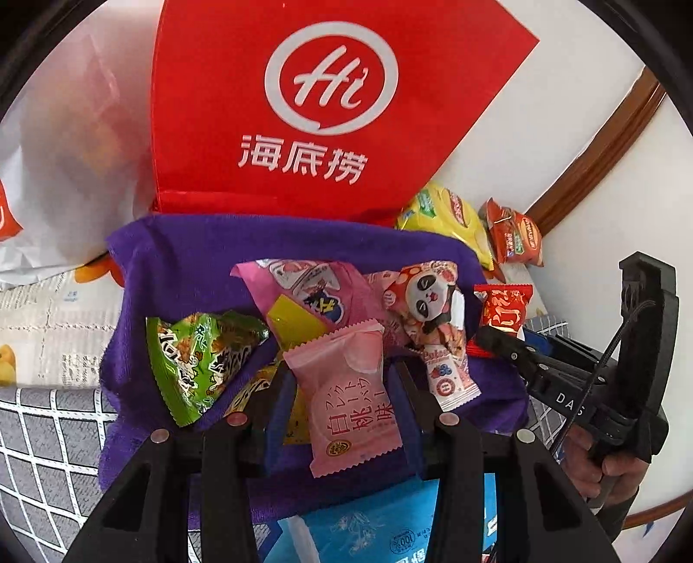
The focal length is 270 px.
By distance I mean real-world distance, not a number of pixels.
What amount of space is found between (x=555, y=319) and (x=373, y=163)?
47.6 centimetres

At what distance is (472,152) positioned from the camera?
32.8 centimetres

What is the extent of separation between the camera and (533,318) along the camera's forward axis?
34.8 centimetres

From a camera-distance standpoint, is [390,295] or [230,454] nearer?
[230,454]

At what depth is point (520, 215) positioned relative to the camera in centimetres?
43.5

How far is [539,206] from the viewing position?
0.473 m

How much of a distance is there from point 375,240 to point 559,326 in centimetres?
44.6

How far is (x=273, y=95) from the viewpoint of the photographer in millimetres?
123

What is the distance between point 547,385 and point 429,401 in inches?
3.75

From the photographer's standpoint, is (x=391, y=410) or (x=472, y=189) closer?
(x=391, y=410)

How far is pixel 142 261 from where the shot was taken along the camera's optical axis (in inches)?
5.69

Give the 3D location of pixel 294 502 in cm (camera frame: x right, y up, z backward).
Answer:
(-2.7, -11.1, -11.5)

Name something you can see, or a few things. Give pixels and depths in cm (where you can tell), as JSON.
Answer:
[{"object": "red paper bag", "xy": [303, 108], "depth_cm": 13.7}, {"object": "white plastic bag", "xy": [56, 164]}, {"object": "blue pack", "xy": [389, 528], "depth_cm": 10.1}, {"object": "purple cloth bin", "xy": [195, 259], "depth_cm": 18.0}, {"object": "green packet", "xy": [195, 360], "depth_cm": 12.5}, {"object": "red packet", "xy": [505, 308], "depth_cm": 18.8}]

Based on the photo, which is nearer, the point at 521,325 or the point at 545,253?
the point at 521,325

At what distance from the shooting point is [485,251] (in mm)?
346

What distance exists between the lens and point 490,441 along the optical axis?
66mm

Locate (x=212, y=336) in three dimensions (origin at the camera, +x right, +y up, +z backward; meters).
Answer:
(-0.064, -0.017, -0.120)

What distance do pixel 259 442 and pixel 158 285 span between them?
5.73 inches
